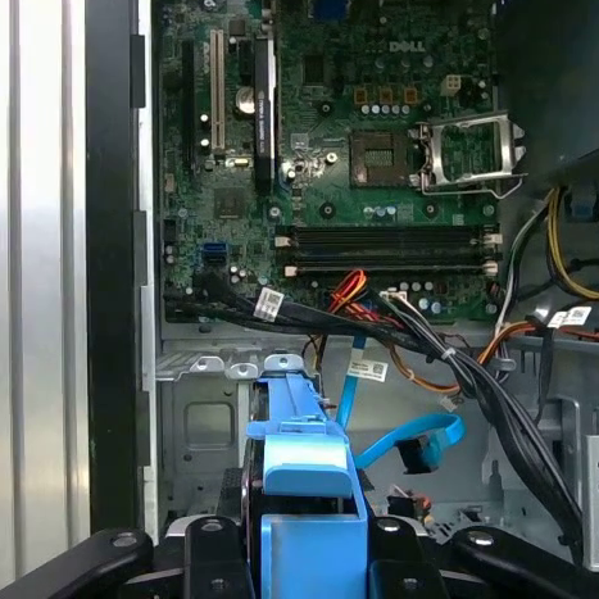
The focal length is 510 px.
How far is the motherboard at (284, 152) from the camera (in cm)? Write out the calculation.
True span ≈ 24.5 cm
Edge pixels: (162, 151), (501, 155)
Span in pixels = √((501 − 162)² + (155 − 151)²) = 339 px
Distance = focal length × true span ÷ span in pixels = 510 × 24.5 ÷ 339 = 36.9 cm
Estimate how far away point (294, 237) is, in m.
0.36
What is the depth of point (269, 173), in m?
0.30
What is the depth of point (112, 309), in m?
0.21
